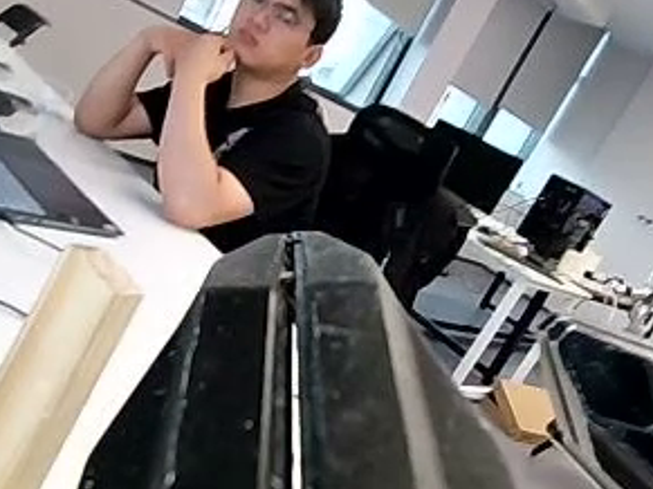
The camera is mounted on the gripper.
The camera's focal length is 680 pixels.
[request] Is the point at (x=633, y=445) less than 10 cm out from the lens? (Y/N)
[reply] N.
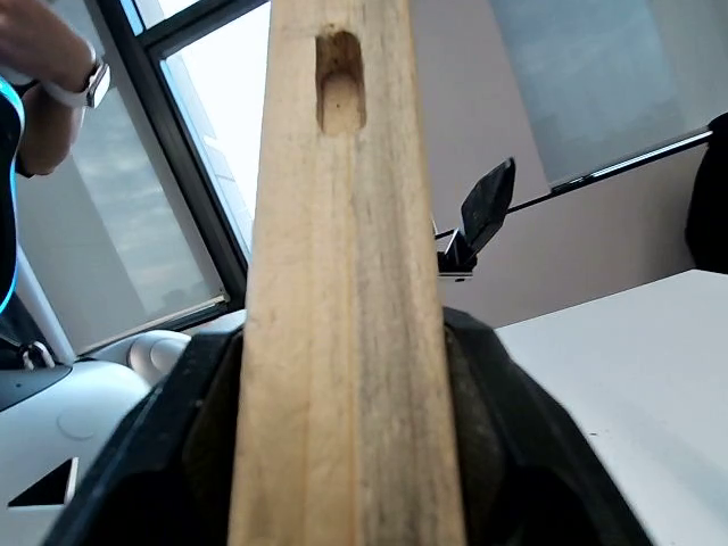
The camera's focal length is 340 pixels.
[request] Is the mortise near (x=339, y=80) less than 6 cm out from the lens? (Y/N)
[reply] N.
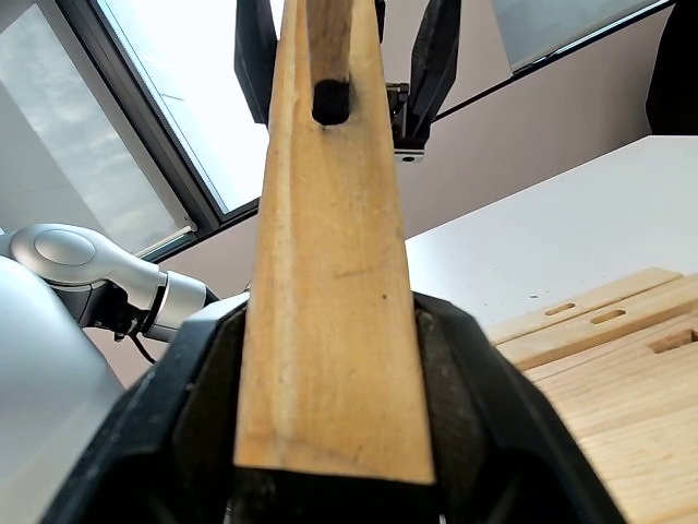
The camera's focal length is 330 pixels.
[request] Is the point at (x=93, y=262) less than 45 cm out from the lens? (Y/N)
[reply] Y.
